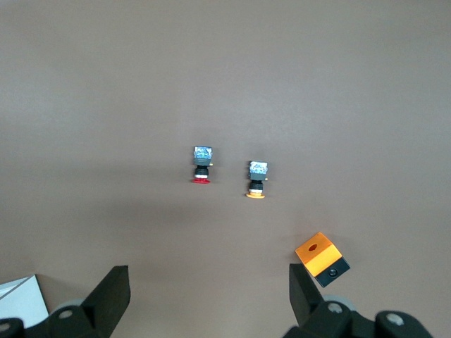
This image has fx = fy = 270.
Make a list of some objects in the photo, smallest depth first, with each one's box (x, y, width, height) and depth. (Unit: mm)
- orange and black block: [295, 232, 55, 55], 541 mm
- white box: [0, 275, 49, 53], 556 mm

